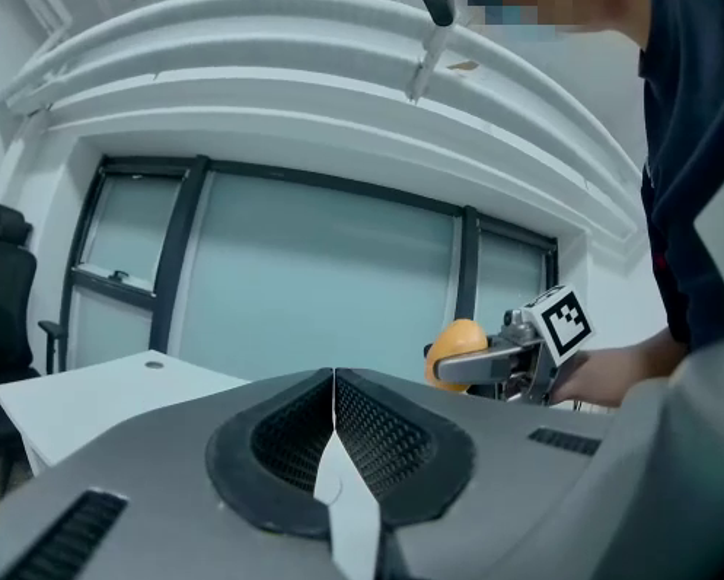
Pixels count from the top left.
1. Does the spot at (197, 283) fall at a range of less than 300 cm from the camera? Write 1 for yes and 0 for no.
1
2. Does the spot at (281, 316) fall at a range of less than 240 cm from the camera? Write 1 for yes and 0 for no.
1
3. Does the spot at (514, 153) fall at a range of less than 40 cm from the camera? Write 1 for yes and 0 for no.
0
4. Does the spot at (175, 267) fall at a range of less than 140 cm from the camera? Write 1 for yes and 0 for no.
1
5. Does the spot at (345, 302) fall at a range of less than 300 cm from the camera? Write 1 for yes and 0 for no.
1
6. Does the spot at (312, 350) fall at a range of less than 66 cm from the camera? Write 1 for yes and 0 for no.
0
